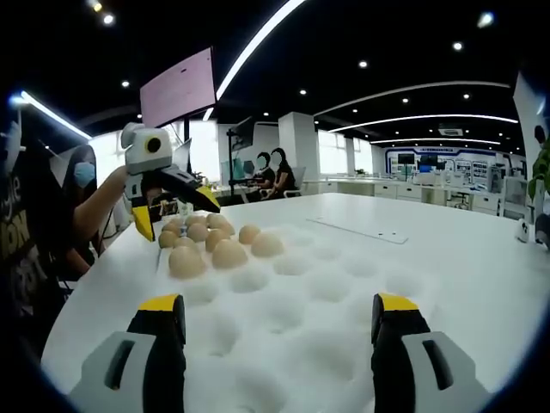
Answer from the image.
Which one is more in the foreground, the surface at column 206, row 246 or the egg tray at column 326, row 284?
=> The egg tray at column 326, row 284
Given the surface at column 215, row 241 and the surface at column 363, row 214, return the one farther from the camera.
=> The surface at column 363, row 214
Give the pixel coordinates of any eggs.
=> column 229, row 253
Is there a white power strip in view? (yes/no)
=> No
